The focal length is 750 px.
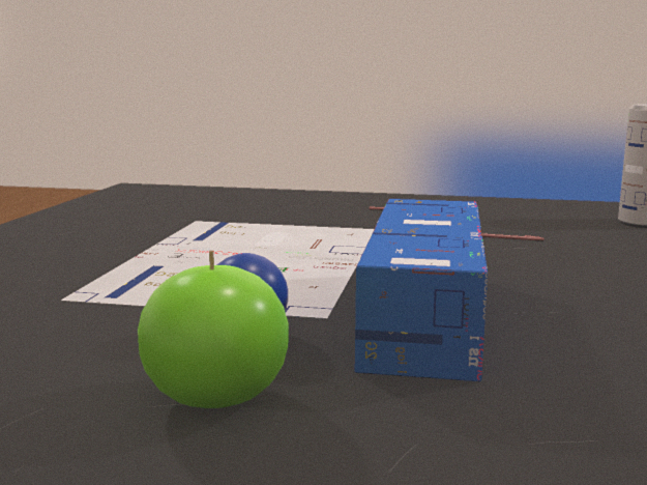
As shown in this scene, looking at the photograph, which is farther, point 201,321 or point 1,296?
point 1,296

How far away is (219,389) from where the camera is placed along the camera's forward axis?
14.72 inches

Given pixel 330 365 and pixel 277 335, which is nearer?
pixel 277 335

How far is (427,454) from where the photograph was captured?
35.7 cm

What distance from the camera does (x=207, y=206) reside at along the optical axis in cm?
95.1

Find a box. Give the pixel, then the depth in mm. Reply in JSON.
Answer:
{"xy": [422, 292], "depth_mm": 430}

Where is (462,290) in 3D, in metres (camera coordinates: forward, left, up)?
(0.426, -0.079, -0.027)

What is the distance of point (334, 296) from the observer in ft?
1.942

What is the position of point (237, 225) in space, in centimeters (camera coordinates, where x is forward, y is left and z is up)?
(84.4, 9.7, 1.9)

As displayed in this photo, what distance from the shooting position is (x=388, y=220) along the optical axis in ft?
1.820

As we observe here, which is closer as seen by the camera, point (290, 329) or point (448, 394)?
point (448, 394)

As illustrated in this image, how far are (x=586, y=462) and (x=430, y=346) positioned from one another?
0.374 ft

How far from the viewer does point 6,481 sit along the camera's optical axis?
333 millimetres

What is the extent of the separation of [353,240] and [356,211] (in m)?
0.153

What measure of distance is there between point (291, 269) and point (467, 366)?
0.857 feet

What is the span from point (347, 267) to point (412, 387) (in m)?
0.253

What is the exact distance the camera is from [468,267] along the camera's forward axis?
1.407ft

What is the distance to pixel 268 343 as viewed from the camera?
1.249ft
